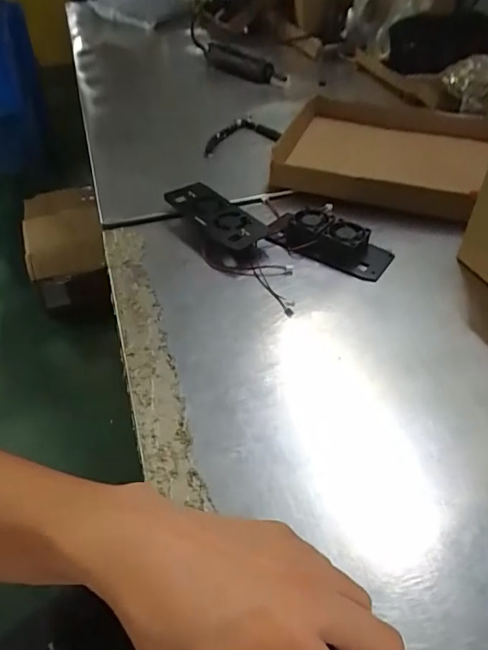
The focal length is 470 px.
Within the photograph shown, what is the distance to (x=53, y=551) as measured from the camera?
8.52 inches

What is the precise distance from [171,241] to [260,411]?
0.254 meters

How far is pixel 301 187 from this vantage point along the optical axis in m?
0.570

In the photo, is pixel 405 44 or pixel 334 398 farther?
pixel 405 44

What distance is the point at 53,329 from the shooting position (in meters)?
1.647

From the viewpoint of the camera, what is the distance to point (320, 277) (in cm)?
48.1

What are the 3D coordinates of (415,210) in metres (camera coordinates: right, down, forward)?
(0.202, -0.135, 0.554)

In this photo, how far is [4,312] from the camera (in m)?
1.672

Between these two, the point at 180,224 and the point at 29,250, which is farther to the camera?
the point at 29,250

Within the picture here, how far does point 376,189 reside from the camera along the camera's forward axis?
539 millimetres

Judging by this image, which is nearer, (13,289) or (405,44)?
(405,44)

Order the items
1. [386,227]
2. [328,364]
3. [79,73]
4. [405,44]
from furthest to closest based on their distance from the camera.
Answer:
[79,73] → [405,44] → [386,227] → [328,364]

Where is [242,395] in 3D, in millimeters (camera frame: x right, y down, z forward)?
(-1, 56, 371)

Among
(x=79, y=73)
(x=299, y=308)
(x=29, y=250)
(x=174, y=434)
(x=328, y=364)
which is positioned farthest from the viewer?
(x=29, y=250)

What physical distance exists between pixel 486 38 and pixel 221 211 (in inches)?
27.41

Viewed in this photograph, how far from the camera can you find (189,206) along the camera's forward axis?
552mm

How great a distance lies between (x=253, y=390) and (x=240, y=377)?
0.017 m

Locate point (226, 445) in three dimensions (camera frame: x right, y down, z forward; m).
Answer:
(-0.013, 0.086, 0.337)

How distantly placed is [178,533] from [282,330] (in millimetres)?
236

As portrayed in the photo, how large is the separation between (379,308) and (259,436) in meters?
0.175

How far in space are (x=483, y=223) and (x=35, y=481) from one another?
424 mm

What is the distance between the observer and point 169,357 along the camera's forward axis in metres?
0.400

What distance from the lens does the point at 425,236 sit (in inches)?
20.83
